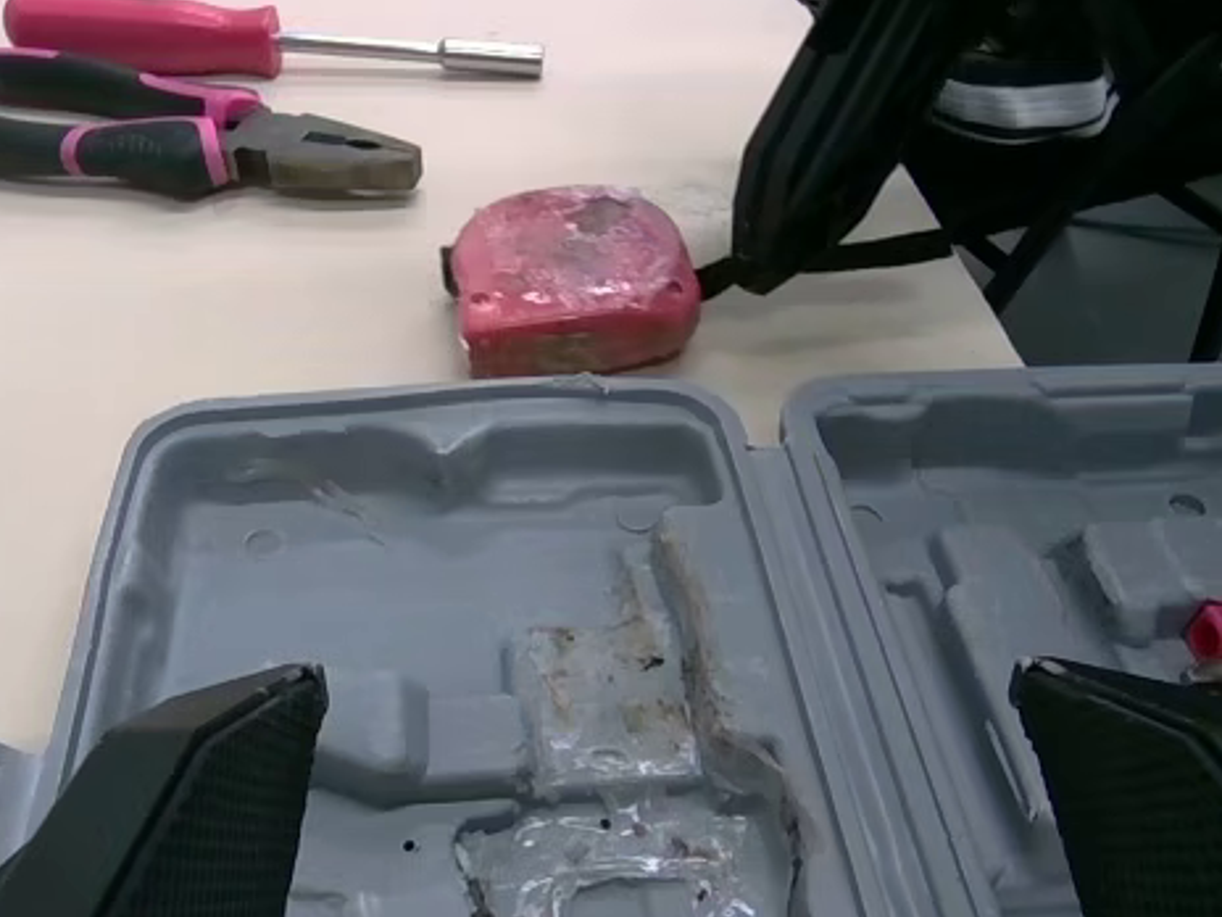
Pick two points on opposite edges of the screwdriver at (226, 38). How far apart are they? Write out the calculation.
Physical size ≈ 17.1 cm
Edges: (5, 24), (541, 60)
Apparent size = √((541 - 5)² + (60 - 24)²) = 537 px
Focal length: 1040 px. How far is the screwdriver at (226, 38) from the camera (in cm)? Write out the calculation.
Depth = focal length × physical size / apparent size = 1040 × 17.1 / 537 = 33.1 cm
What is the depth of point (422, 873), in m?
0.155
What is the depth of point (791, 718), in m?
0.168
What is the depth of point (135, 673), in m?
0.174
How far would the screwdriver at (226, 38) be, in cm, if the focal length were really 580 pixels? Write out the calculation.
Depth = focal length × physical size / apparent size = 580 × 17.1 / 537 = 18.5 cm
